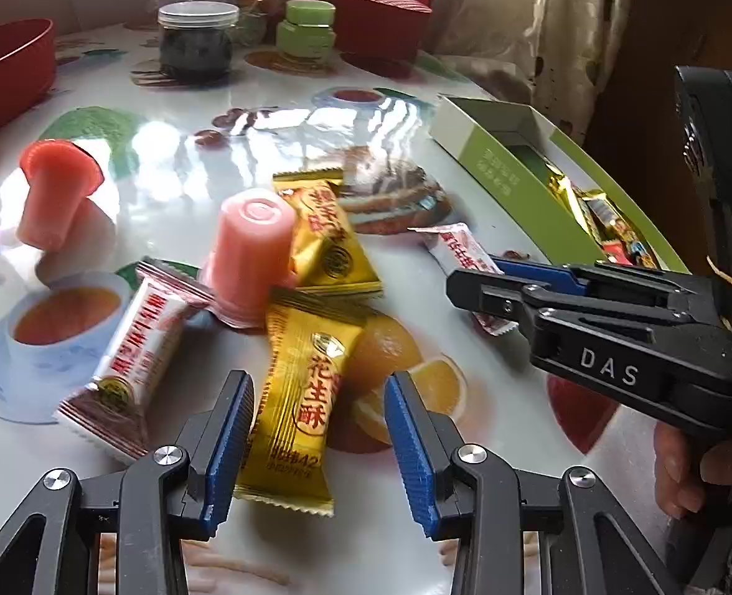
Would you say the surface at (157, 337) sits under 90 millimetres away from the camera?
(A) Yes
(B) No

(B)

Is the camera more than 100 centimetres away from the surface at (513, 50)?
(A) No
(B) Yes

(A)

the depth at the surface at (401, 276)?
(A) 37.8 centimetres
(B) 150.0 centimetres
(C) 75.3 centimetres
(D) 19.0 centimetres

(D)

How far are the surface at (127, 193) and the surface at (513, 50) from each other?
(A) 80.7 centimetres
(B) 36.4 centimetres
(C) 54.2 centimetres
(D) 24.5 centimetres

(A)

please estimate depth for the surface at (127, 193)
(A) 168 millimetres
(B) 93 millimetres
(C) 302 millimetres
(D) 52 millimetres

(A)

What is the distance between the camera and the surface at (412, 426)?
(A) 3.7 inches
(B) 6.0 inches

(A)

